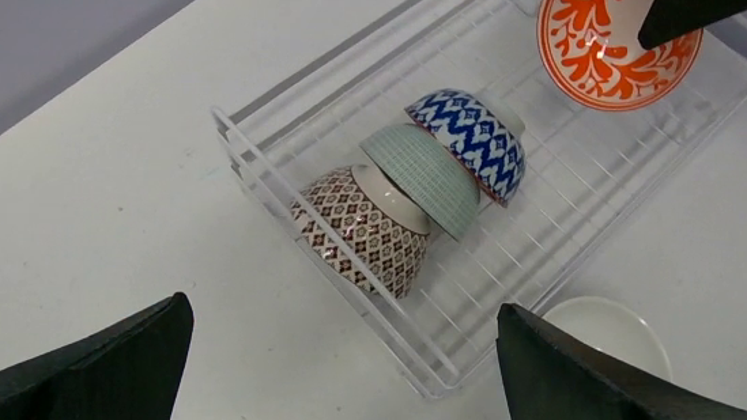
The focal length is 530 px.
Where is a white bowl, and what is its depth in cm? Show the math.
Position in the image: (603, 324)
Endpoints: (561, 303), (667, 356)
Apparent span = sqrt((667 - 561)^2 + (356 - 303)^2) = 119 px
Actual span ≈ 9.0 cm
Depth = focal length * actual span / apparent span = 530 * 9.0 / 119 = 40.1 cm
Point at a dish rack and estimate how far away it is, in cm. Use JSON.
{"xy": [464, 34], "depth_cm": 59.5}
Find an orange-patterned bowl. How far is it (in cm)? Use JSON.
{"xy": [598, 0], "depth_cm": 36.5}
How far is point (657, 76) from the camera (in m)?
0.365
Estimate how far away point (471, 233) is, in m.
0.505
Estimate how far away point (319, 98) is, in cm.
54.8
